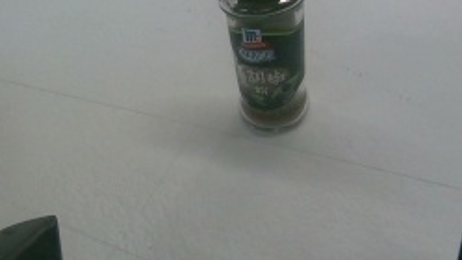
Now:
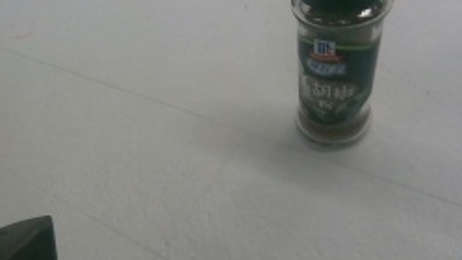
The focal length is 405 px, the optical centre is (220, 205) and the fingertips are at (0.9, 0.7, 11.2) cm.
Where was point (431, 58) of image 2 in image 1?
[362, 42]
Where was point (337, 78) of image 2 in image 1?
[268, 63]
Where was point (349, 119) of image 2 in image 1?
[287, 103]
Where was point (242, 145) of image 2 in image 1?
[191, 138]
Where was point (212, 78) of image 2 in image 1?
[160, 80]
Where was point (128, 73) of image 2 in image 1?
[79, 81]
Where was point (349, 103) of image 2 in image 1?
[283, 87]
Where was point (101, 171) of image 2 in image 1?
[56, 176]
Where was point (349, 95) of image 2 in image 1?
[282, 79]
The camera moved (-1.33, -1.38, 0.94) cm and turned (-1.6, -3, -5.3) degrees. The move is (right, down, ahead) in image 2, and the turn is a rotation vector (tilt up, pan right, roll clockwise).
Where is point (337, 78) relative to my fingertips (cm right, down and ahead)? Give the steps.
Same point in image 1: (268, 63)
Lens distortion: small
Without the rotation = (268, 63) rotated by (1.6, 3, 5.3) degrees = (304, 55)
Disparity in x = 304 - 337 = -33 px
Pixels from centre = 304 - 220 = 84 px
Depth = (focal length * move right - pixels from centre * move ahead) / disparity = (405 * (-1.33) - 84 * 0.94) / (-33) = (-538.65 - 78.96) / (-33) = -617.61 / (-33) = 18.7 cm
Right of the camera = (x - centre x) * depth / focal length = (337 - 220) * 18.7 / 405 = 5.4 cm
Down from the camera = (y - centre y) * depth / focal length = (78 - 205) * 18.7 / 405 = -5.9 cm
From the fingertips = (right, down, depth) - fingertips = (5.4, -5.9, 18.7) - (0.9, 0.7, 11.2) = (4.5, -6.6, 7.5) cm
If I closed now, would that point be between the fingertips? no
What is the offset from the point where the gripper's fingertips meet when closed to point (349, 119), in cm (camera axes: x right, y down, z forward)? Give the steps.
Same point in image 1: (287, 103)
Lens distortion: small
Without the rotation = (287, 103) rotated by (1.6, 3, 5.3) degrees = (319, 97)
Disparity in x = 319 - 349 = -30 px
Pixels from centre = 319 - 220 = 99 px
Depth = (focal length * move right - pixels from centre * move ahead) / disparity = (405 * (-1.33) - 99 * 0.94) / (-30) = (-538.65 - 93.06) / (-30) = -631.71 / (-30) = 21.1 cm
Right of the camera = (x - centre x) * depth / focal length = (349 - 220) * 21.1 / 405 = 6.7 cm
Down from the camera = (y - centre y) * depth / focal length = (119 - 205) * 21.1 / 405 = -4.5 cm
From the fingertips = (right, down, depth) - fingertips = (6.7, -4.5, 21.1) - (0.9, 0.7, 11.2) = (5.8, -5.2, 9.9) cm
If I closed now, would that point be between the fingertips? no
